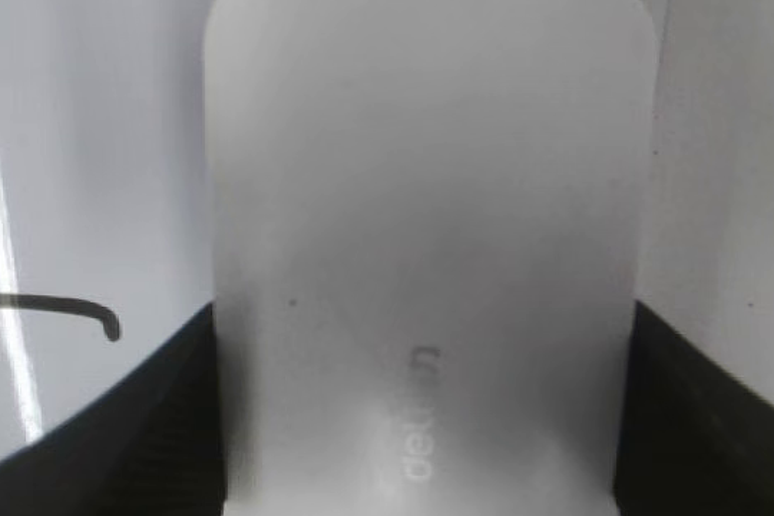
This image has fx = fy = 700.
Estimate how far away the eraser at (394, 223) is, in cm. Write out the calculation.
Real span ≈ 5.8 cm
Edge pixels: (215, 223), (635, 223)
Span in pixels = 635 - 215 = 420 px
Distance from the camera = focal length × real span / span in pixels = 700 × 5.8 / 420 = 9.7 cm
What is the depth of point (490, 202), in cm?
9.5
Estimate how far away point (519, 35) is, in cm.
9.2
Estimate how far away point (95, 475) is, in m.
0.070
